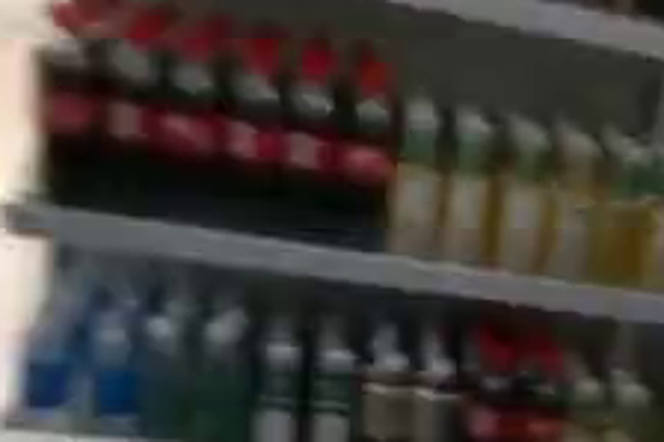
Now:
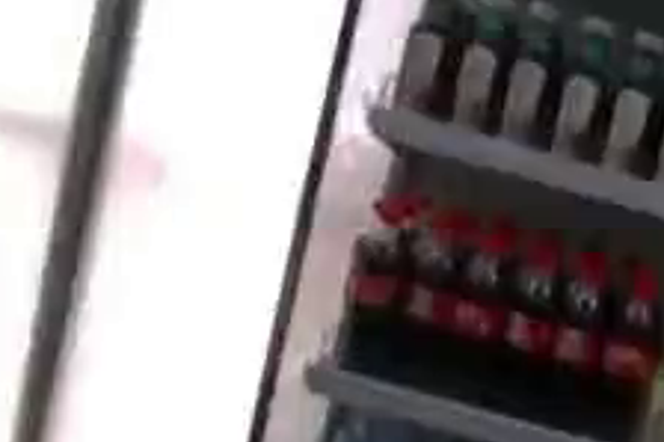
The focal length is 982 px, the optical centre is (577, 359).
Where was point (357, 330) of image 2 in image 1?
[57, 159]
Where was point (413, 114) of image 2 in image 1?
out of view
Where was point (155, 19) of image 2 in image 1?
out of view
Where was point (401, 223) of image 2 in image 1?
[88, 29]
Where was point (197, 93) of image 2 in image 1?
out of view
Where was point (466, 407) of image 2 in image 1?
[198, 232]
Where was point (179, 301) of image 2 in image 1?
out of view
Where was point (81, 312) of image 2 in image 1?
out of view
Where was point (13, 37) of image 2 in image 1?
out of view
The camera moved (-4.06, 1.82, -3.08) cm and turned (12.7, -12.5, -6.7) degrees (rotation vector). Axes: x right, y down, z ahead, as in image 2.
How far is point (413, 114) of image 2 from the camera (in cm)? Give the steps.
In image 1: out of view, so can't triangulate
Estimated depth ≈ 132.3 cm
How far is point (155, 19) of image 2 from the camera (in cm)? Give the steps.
In image 1: out of view, so can't triangulate
Estimated depth ≈ 192.5 cm
